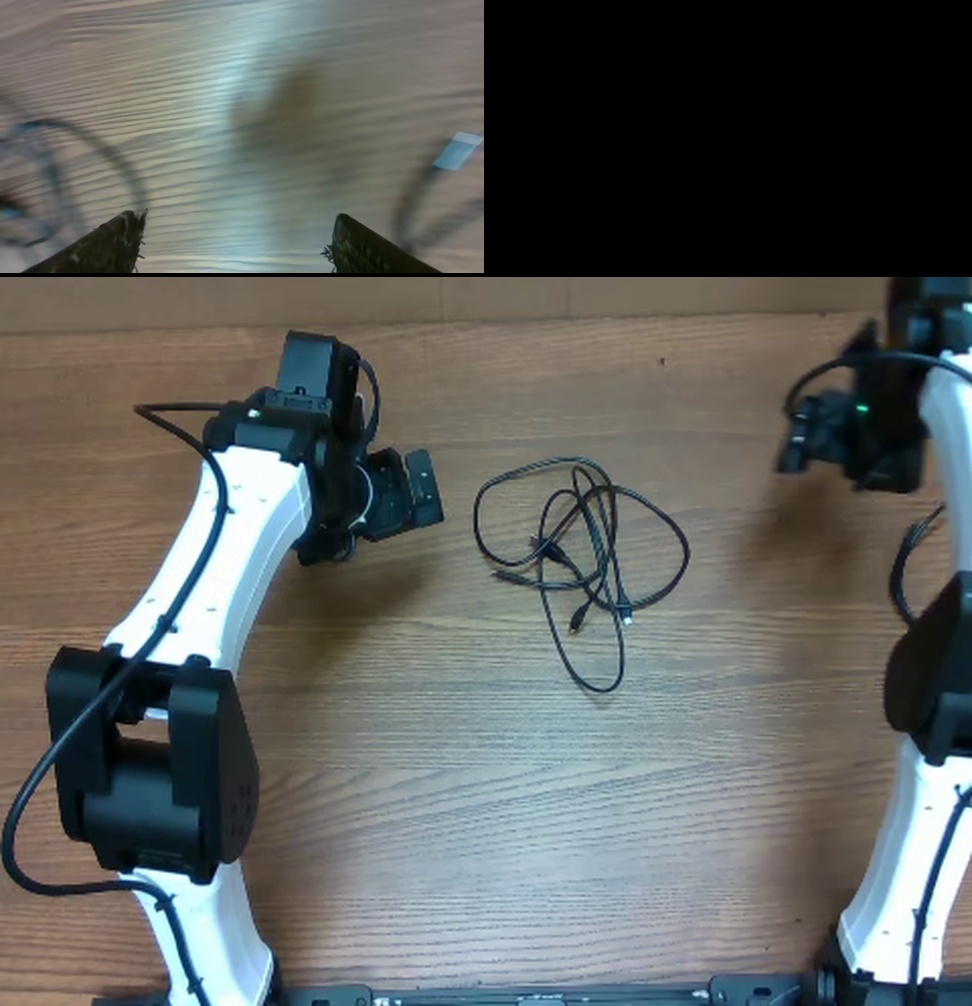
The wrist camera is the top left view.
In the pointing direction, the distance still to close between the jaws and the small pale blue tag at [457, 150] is 7.9 cm.
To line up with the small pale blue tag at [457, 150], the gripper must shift right.
